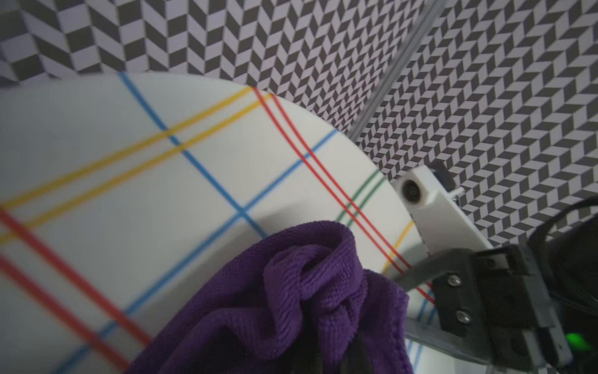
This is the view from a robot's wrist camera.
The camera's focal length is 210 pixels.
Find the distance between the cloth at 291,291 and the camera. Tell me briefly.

Roughly 7.4 cm from the viewpoint.

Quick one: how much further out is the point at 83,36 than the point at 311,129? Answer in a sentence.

It's 13.3 cm deeper.

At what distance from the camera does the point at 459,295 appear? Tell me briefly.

Maybe 14.5 cm.

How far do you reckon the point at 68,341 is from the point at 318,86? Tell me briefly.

Somewhere around 57.8 cm.

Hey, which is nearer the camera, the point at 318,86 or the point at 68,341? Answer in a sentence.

The closer one is the point at 68,341.

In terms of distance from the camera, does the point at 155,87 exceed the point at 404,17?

no

